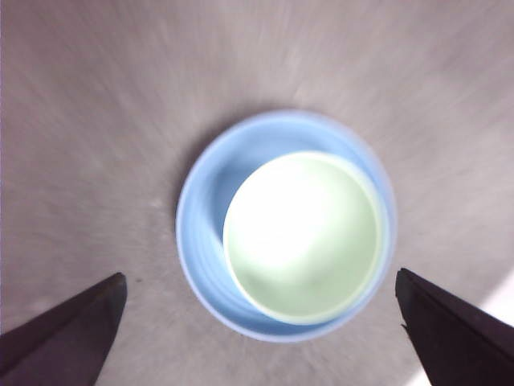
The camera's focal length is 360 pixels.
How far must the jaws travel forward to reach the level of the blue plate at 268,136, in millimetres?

around 220mm

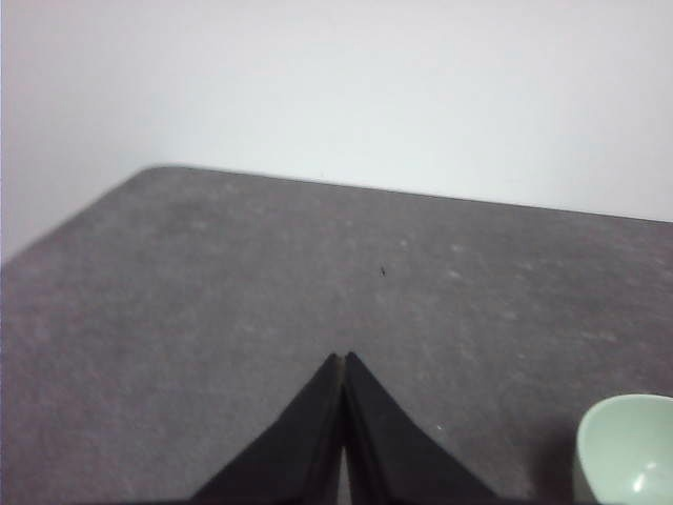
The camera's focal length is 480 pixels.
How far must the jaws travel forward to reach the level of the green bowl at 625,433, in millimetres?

around 121mm

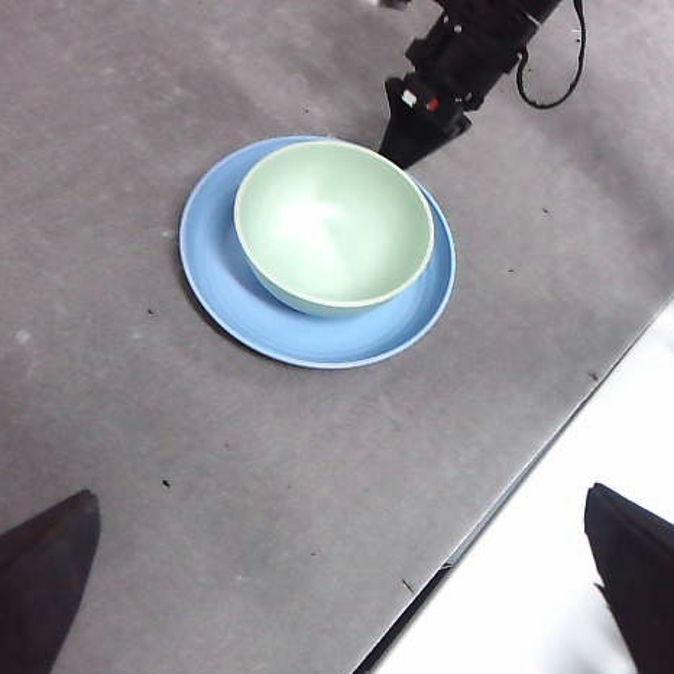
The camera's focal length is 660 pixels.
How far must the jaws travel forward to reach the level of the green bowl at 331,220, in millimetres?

around 402mm

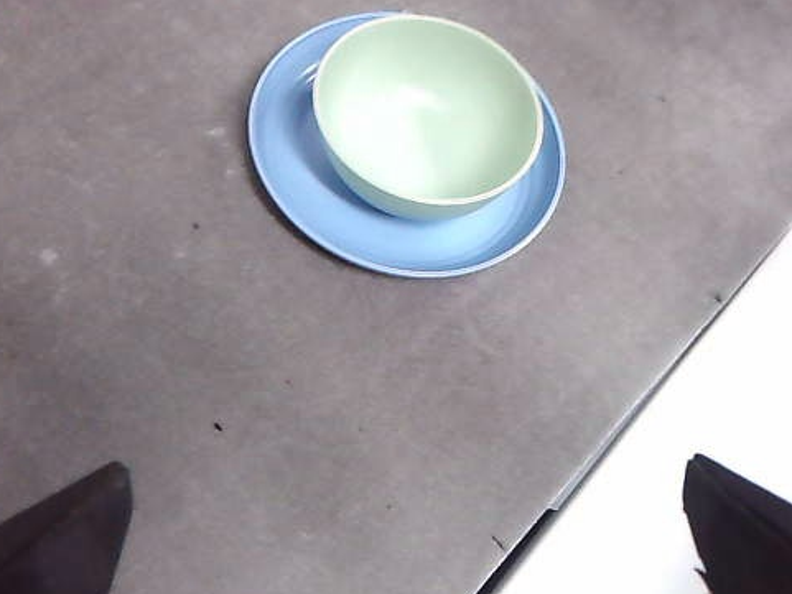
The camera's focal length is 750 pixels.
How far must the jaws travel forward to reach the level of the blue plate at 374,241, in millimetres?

around 323mm

